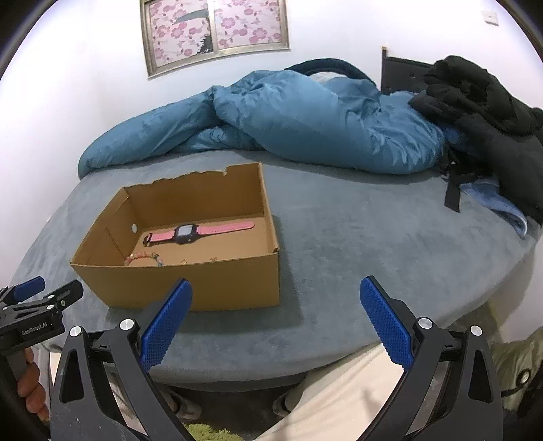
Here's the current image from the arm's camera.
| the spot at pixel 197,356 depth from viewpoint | 21.0 cm |
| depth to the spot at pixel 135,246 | 36.6 cm |
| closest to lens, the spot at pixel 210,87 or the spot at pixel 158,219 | the spot at pixel 158,219 |
